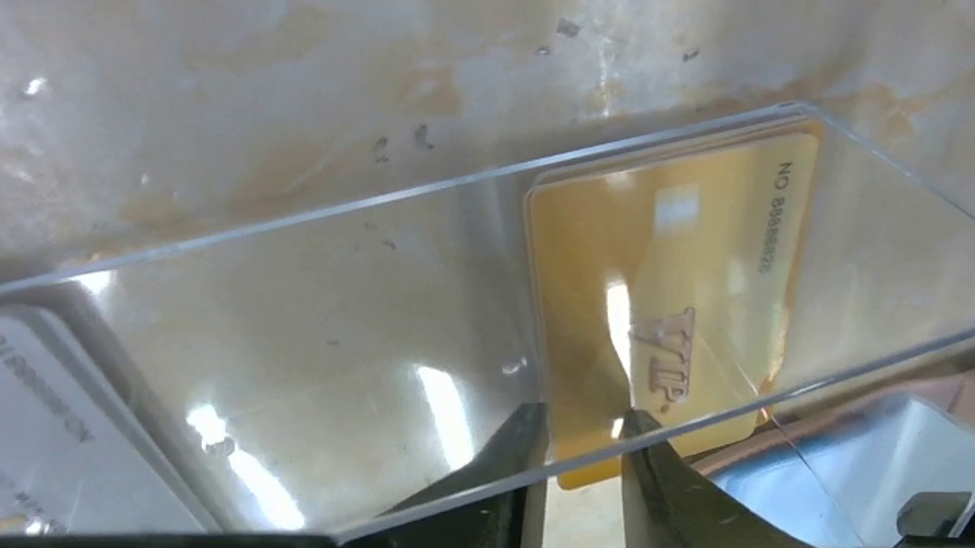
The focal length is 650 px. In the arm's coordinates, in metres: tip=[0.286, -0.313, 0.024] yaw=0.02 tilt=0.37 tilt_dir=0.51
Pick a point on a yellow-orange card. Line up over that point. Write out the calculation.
Yellow-orange card: pixel (664, 237)
Going straight down, the gripper lands at: (576, 420)
Gap right in the image: about 0.019 m
Gap up in the image: about 0.044 m
Image right, in the arm's axes = (cos(yaw), sin(yaw)) = (cos(0.02), sin(0.02)) = (1.000, 0.020)
Image up, in the arm's axes = (-sin(yaw), cos(yaw)) = (-0.020, 1.000)
Move = gap right * image right + gap up * image up = 0.019 * (1.000, 0.020) + 0.044 * (-0.020, 1.000) = (0.018, 0.044) m
Target = tip + move = (0.286, -0.313) + (0.018, 0.044) = (0.304, -0.269) m
Length of the move = sqrt(0.018^2 + 0.044^2) = 0.048 m
Already lined up (within 0.02 m)? 0.048 >= 0.02, so no
